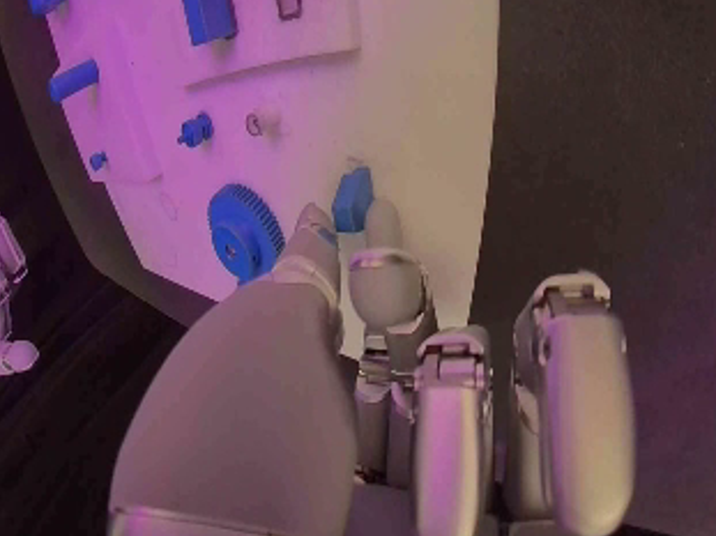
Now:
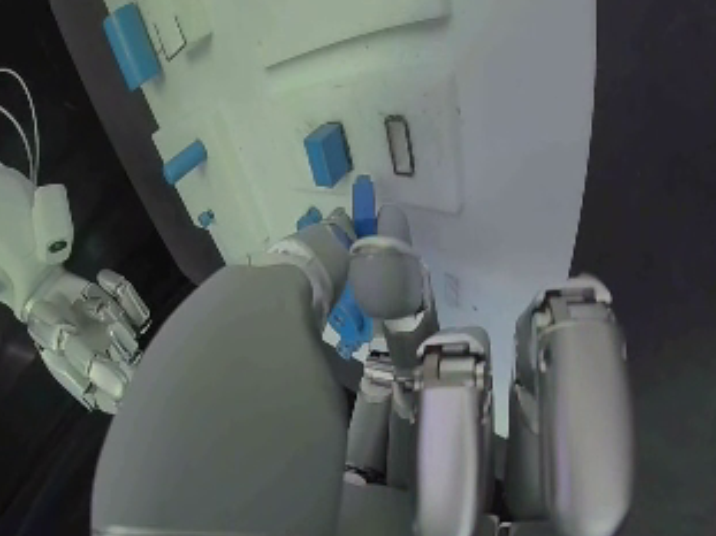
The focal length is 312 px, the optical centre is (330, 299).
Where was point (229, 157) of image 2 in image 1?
[121, 76]
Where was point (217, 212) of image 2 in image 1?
[110, 153]
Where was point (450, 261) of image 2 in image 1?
[351, 132]
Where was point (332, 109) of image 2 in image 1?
out of view
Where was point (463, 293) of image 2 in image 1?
[371, 176]
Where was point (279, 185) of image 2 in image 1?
[168, 92]
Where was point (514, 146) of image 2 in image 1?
out of view
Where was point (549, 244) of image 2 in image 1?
[470, 79]
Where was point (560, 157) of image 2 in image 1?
out of view
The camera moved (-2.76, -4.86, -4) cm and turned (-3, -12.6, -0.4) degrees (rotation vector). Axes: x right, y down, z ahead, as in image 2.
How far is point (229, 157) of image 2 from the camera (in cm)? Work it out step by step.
Same point in image 1: (121, 76)
Lens distortion: too large to triangulate
Depth ≈ 23.3 cm
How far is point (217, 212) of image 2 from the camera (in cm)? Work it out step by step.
Same point in image 1: (110, 153)
Lens distortion: too large to triangulate
Depth ≈ 29.7 cm
